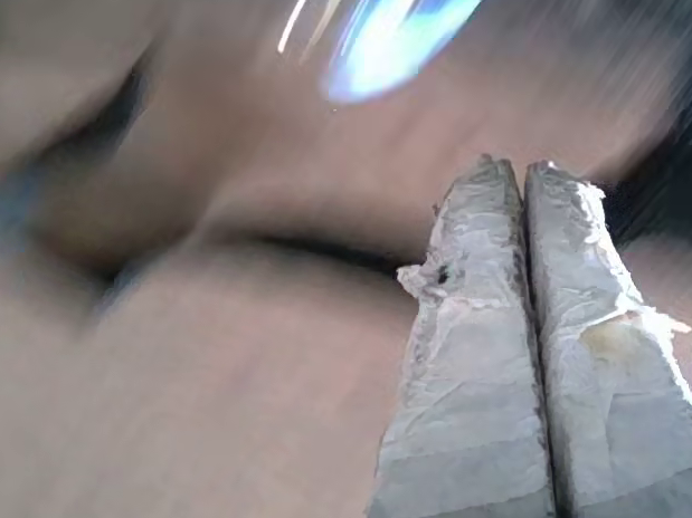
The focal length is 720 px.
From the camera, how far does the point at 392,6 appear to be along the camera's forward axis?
234mm

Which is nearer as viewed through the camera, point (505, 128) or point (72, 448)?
point (505, 128)

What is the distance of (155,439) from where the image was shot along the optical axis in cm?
32.8

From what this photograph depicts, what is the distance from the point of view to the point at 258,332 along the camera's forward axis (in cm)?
29.6

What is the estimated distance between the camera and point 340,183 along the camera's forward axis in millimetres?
263

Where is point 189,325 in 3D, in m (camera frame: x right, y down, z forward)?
(-0.061, 0.026, 0.302)

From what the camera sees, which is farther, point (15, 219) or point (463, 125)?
point (15, 219)

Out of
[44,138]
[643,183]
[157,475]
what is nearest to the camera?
[643,183]

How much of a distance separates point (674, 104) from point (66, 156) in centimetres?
22.0

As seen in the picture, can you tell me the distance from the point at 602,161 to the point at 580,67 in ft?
0.109

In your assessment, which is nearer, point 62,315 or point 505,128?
point 505,128

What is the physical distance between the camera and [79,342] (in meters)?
0.316

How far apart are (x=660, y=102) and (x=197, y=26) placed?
159mm

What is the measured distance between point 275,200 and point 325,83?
4.8 centimetres

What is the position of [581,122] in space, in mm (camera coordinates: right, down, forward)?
(80, -46, 233)

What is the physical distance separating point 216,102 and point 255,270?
0.065 m

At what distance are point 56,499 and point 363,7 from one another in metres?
0.262

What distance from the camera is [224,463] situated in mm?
325

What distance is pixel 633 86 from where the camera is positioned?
0.225 metres

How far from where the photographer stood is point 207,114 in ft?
0.868

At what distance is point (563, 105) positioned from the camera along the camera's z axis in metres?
0.232

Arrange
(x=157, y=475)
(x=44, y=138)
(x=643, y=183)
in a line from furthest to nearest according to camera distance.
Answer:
1. (x=157, y=475)
2. (x=44, y=138)
3. (x=643, y=183)

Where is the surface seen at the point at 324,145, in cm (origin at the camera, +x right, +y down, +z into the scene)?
(-0.7, -4.1, 25.9)
